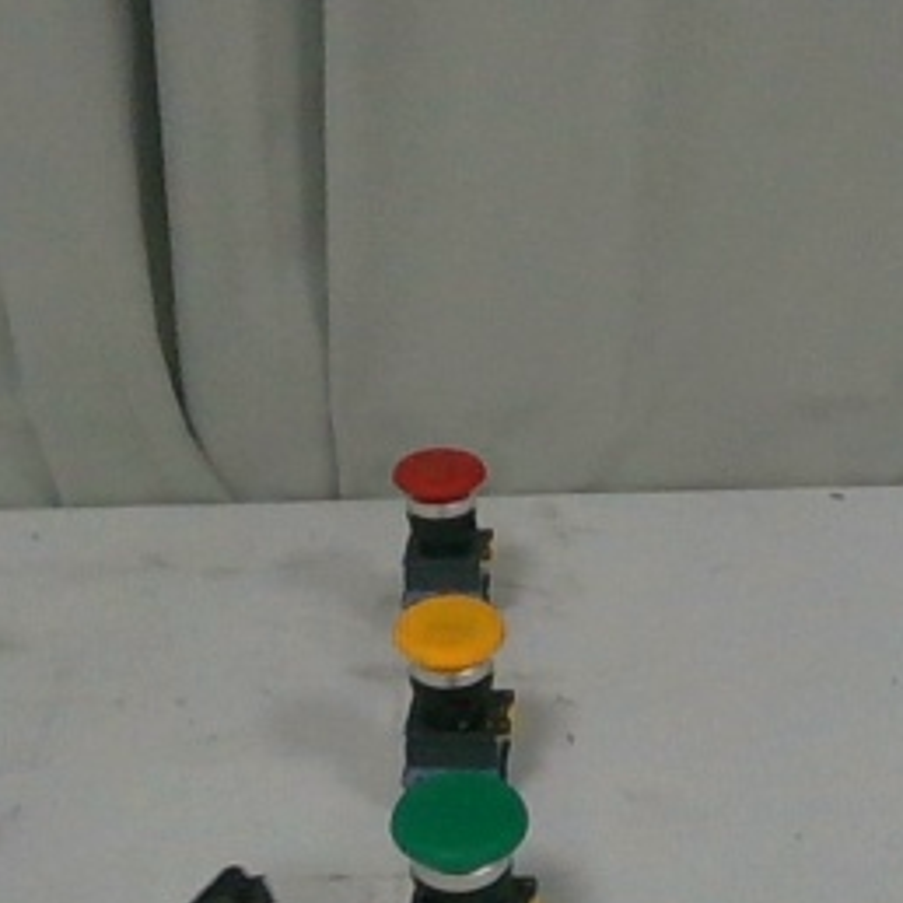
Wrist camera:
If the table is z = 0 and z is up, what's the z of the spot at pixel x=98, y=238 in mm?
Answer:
150mm
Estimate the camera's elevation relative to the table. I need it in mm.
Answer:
340mm
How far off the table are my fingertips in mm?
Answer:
268mm
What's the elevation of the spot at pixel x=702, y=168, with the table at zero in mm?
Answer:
169mm
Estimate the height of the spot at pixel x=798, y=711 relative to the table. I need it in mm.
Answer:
0mm
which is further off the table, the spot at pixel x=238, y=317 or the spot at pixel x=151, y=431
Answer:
the spot at pixel x=238, y=317
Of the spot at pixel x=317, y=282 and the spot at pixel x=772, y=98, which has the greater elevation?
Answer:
the spot at pixel x=772, y=98
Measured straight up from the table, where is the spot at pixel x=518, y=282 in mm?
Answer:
120mm
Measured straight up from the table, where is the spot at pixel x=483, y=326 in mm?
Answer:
99mm
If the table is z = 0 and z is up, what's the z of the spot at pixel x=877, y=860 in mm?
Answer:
0mm
